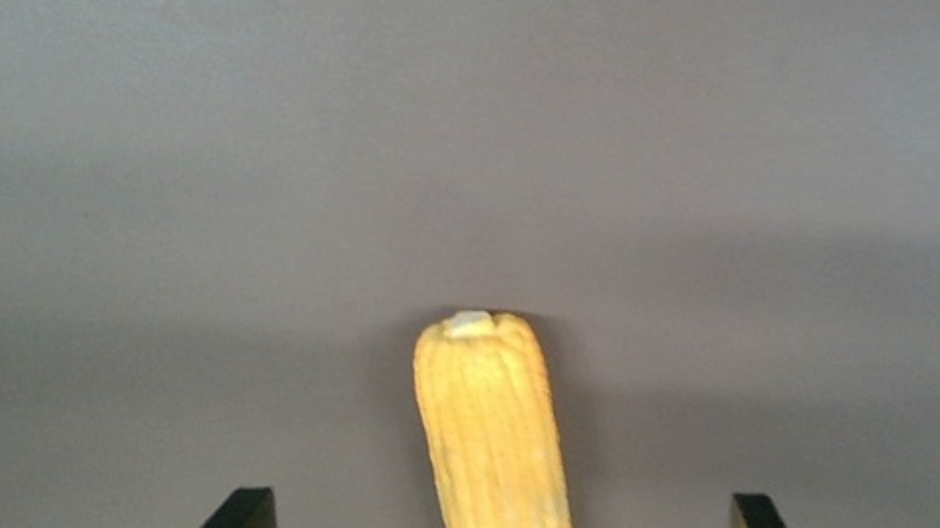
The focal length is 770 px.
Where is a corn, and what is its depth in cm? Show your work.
Location: (482, 387)
Opposite edges: (443, 511), (564, 486)
Span in pixels = √((564 − 443)² + (511 − 486)²) = 124 px
Actual span ≈ 4.7 cm
Distance from the camera = focal length × actual span / span in pixels = 770 × 4.7 / 124 = 29.2 cm
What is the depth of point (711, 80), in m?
0.309
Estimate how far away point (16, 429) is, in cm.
32.1
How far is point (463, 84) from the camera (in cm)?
30.6
